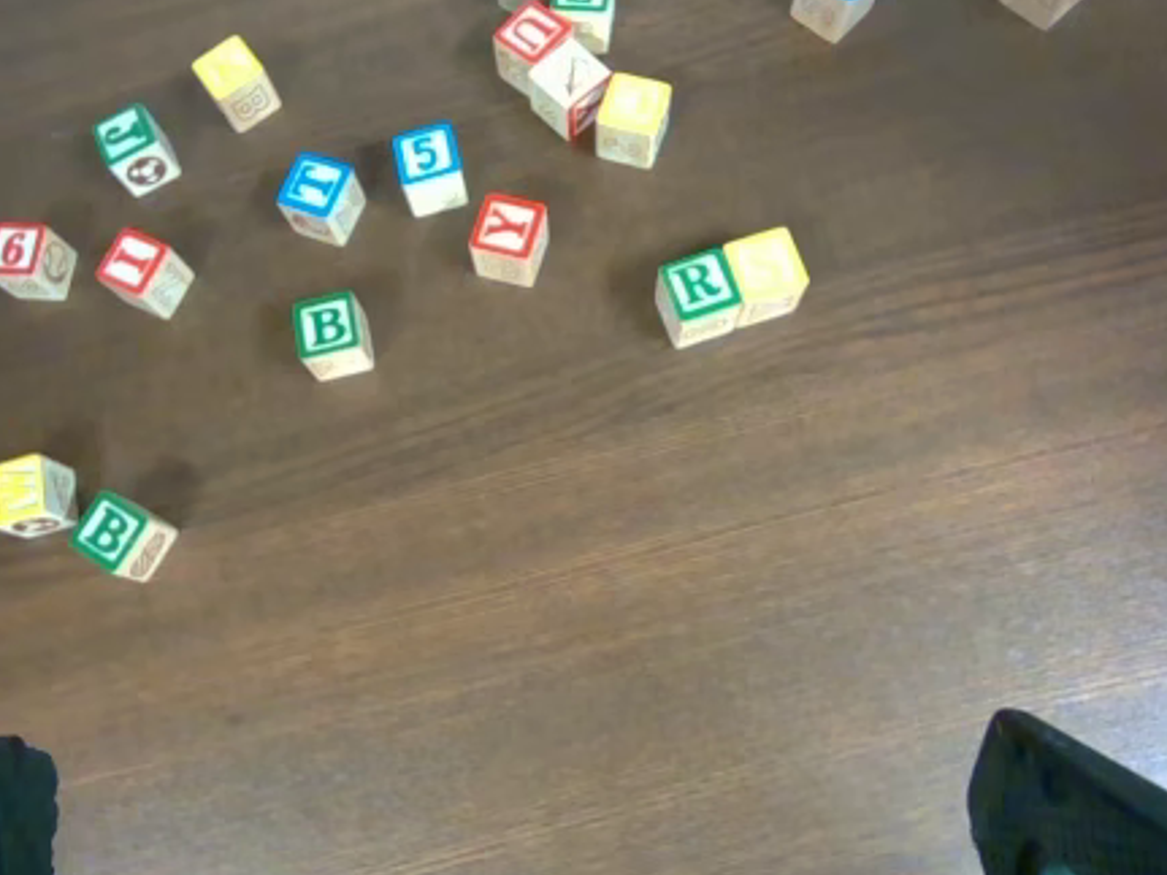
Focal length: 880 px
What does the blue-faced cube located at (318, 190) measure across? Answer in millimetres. Approx. 39 millimetres
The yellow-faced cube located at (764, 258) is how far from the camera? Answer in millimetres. Approx. 398 millimetres
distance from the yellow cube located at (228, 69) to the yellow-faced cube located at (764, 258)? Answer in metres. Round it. Approx. 0.30 metres
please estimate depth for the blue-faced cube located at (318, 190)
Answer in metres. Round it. Approx. 0.44 metres
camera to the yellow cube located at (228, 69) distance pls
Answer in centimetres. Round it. Approx. 46 centimetres
